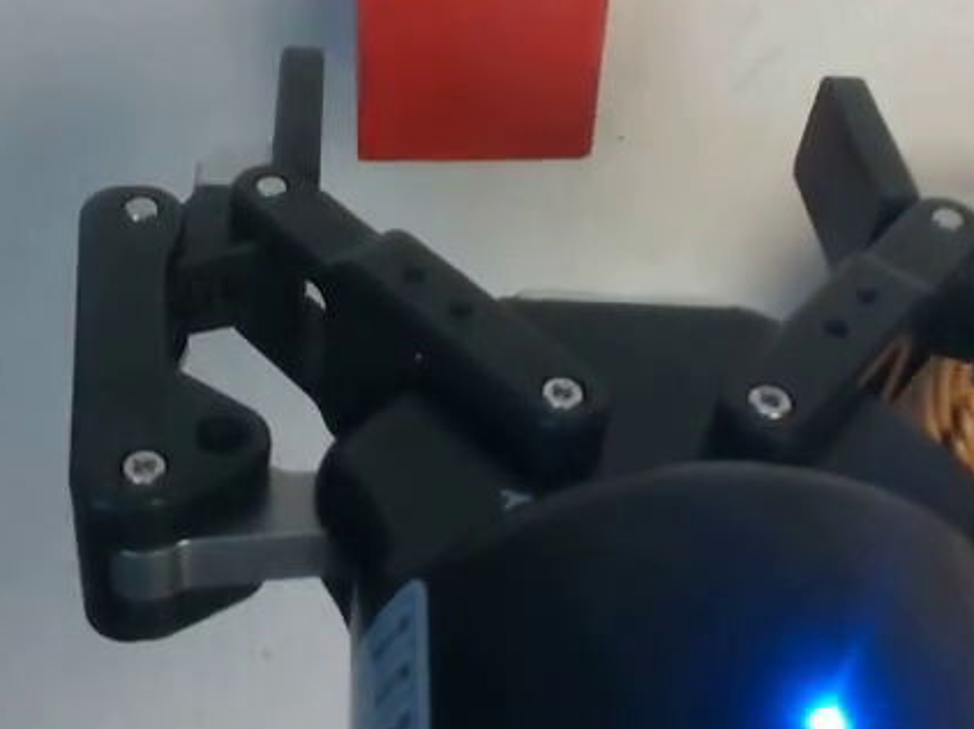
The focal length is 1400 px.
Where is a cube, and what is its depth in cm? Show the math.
Position in the image: (481, 3)
Opposite edges: (358, 8), (608, 8)
Size in pixels = 608 - 358 = 250 px
Physical size ≈ 4.9 cm
Depth = focal length * physical size / size in pixels = 1400 * 4.9 / 250 = 27.4 cm
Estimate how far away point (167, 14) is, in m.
0.327
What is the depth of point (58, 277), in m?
0.369
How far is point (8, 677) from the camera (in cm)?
45.6
